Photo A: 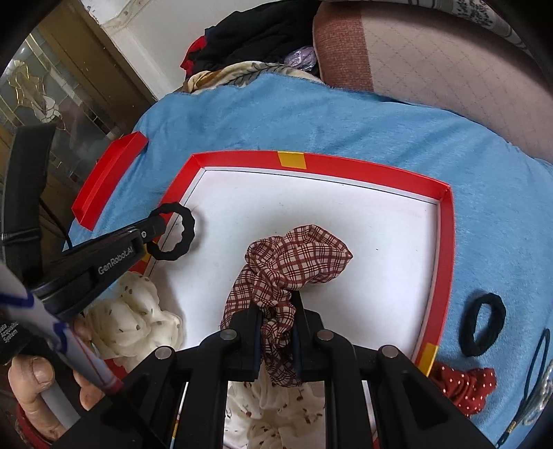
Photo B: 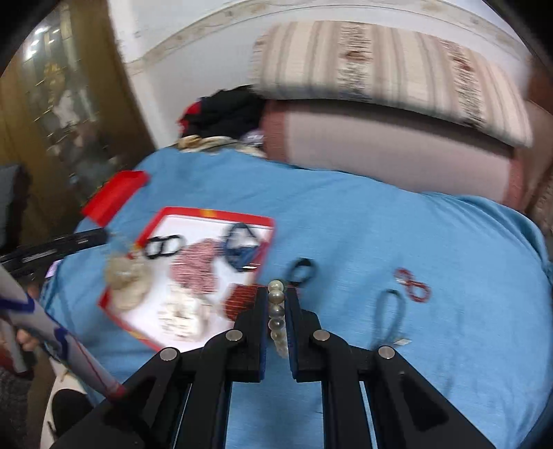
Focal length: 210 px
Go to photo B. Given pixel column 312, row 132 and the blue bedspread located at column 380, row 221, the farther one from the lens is pixel column 312, row 132.
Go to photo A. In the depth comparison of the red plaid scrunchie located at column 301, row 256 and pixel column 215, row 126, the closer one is the red plaid scrunchie located at column 301, row 256.
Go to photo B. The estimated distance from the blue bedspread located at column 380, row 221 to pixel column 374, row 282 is 13.1cm.
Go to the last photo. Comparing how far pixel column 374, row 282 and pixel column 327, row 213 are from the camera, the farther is pixel column 327, row 213.
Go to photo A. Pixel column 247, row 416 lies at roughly 9.6cm from the camera.
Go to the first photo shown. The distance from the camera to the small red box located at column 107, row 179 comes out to 31.3cm.
